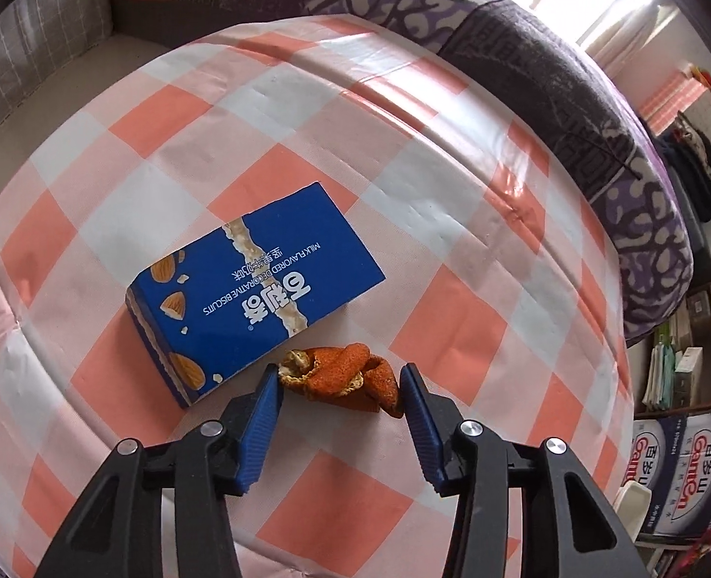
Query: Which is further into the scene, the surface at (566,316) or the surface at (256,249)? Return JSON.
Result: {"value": "surface at (566,316)"}
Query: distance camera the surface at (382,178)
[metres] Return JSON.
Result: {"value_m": 0.159}
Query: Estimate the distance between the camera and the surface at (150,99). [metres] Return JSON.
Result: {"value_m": 0.136}
